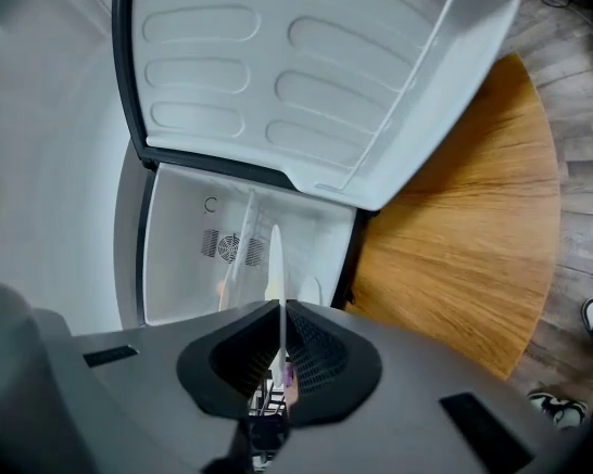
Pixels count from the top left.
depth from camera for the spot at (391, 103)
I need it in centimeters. It's roughly 14.6 centimeters from the lens.
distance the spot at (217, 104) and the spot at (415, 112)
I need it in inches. About 9.8 inches.
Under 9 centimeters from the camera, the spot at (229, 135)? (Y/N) N
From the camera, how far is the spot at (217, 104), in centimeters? I'd say 15.2 centimeters.
